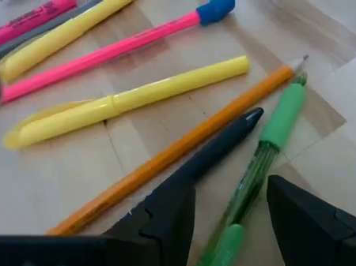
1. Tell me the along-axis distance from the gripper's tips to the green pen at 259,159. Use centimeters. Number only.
1.0
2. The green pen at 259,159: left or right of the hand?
right
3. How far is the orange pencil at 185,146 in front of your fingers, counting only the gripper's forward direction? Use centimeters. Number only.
2.1
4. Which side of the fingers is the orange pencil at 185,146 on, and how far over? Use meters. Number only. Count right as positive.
-0.022
